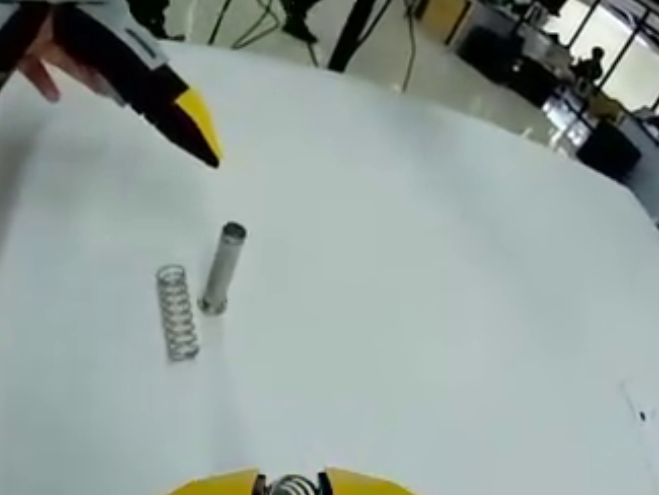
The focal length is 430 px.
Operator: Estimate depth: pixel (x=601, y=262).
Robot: 48.8 cm
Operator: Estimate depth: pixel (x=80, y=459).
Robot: 14.2 cm
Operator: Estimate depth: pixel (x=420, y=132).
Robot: 50.3 cm
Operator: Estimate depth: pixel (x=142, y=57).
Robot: 21.0 cm
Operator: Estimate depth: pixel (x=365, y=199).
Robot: 35.4 cm
